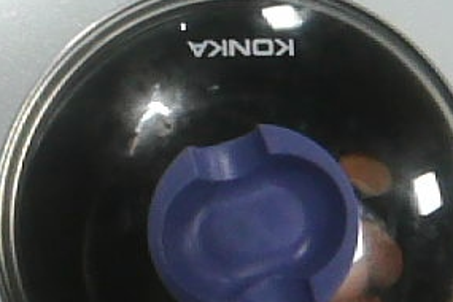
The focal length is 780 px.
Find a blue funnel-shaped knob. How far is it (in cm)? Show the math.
Position in the image: (255, 228)
Edge pixels: (152, 263), (355, 191)
Span in the image = √((355 − 152)² + (263 − 191)²) = 215 px
Actual span ≈ 6.2 cm
Distance from the camera = focal length × actual span / span in the image = 780 × 6.2 / 215 = 22.5 cm
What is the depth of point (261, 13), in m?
0.278
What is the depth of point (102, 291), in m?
0.274
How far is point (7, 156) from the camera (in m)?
0.273
